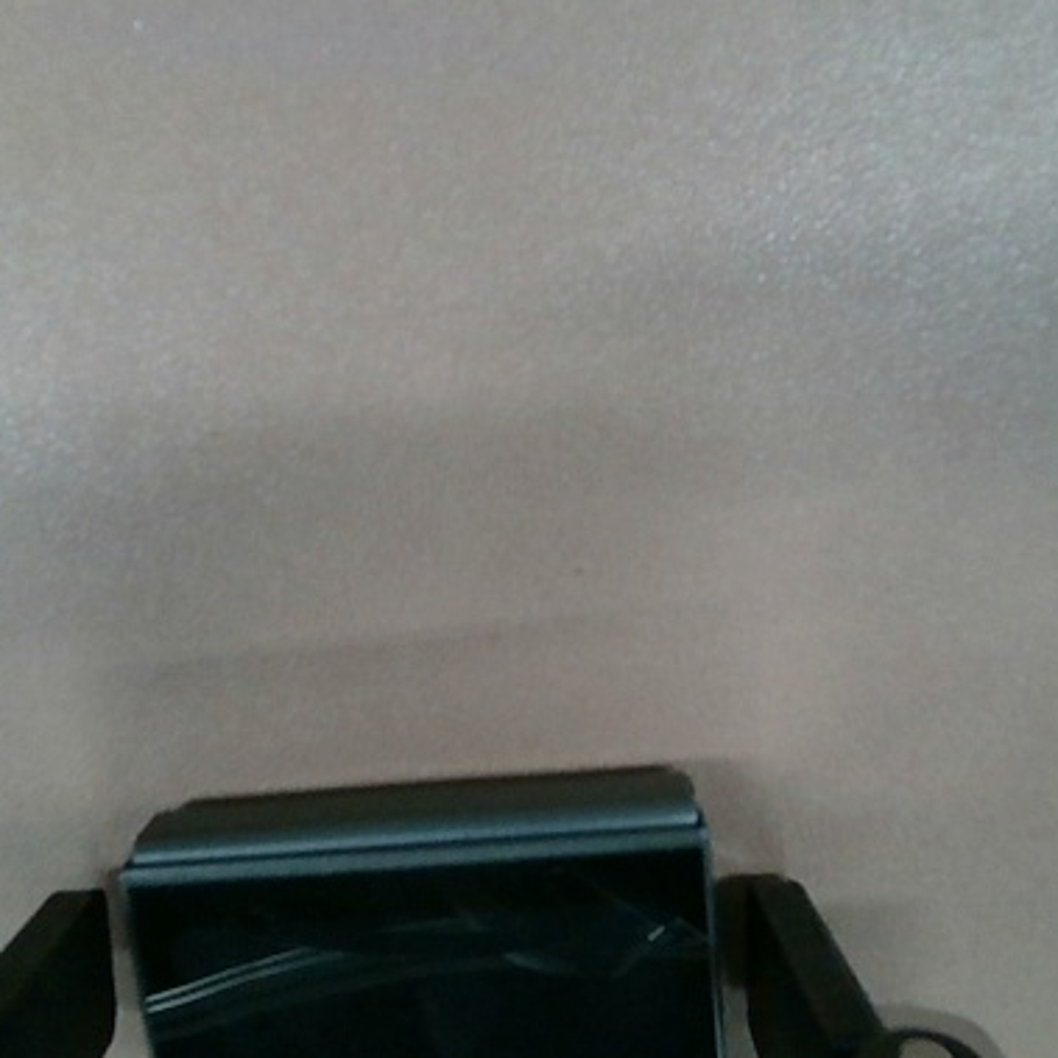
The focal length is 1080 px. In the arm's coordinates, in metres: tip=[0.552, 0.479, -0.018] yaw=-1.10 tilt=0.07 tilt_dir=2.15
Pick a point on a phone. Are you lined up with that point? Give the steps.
Phone: pixel (425, 984)
Where the gripper would land: (430, 905)
Gap right in the image ≈ 0.003 m
Gap up in the image ≈ 0.005 m (measured in the arm's xy plane; from this camera angle, the point appears below the landing spot)
Image right, in the arm's axes = (cos(yaw), sin(yaw)) = (cos(-1.10), sin(-1.10)) = (0.454, -0.891)
Image up, in the arm's axes = (-sin(yaw), cos(yaw)) = (0.891, 0.454)
Move = gap right × image right + gap up × image up = 0.003 × (0.454, -0.891) + 0.005 × (0.891, 0.454) = (0.006, 0.000) m
Target = tip + move = (0.552, 0.479) + (0.006, 0.000) = (0.558, 0.479) m
Distance to move = √(0.006² + 0.000²) = 0.006 m
Lined up (within 0.02 m)? 0.006 < 0.02, so yes
